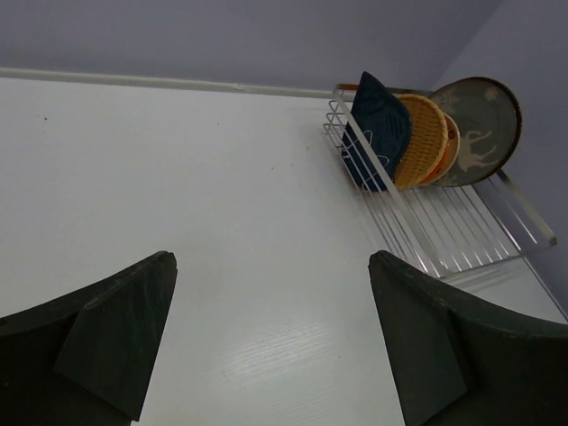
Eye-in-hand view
Of the surface at <232, 108> and the surface at <336, 287>, which is a longer way from the camera? Answer in JSON. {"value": "surface at <232, 108>"}
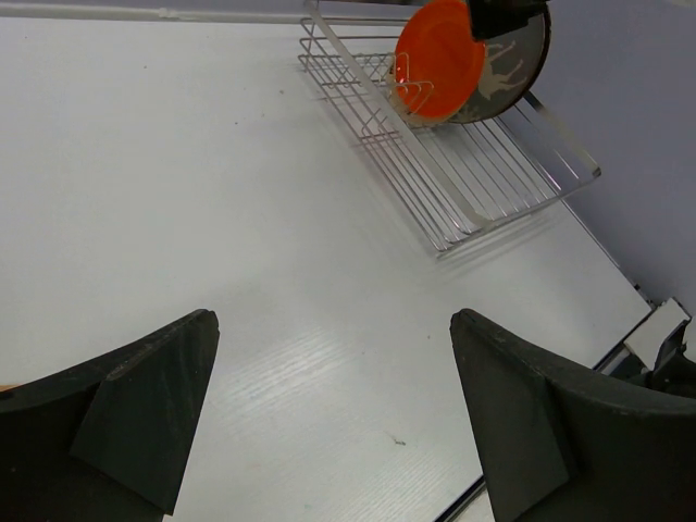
Of the surface at <458, 454> and the surface at <273, 136>, which is a longer way from the camera? Answer in JSON. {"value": "surface at <273, 136>"}
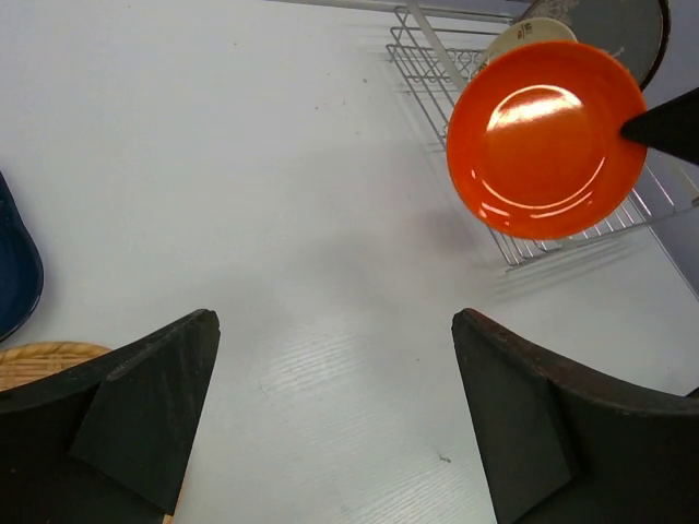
Of the surface at <331, 91> and the surface at <108, 309>, which is a longer way from the camera? Answer in JSON. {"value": "surface at <331, 91>"}
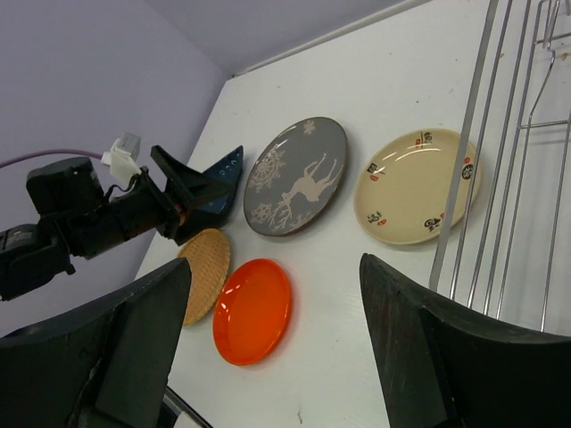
Of the surface at <468, 227> and the surface at <467, 31>, which is a longer way from the camera? Answer in JSON. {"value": "surface at <467, 31>"}
